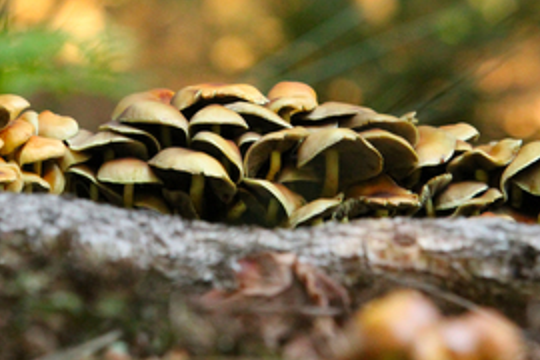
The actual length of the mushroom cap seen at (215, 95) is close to 4 centimeters.
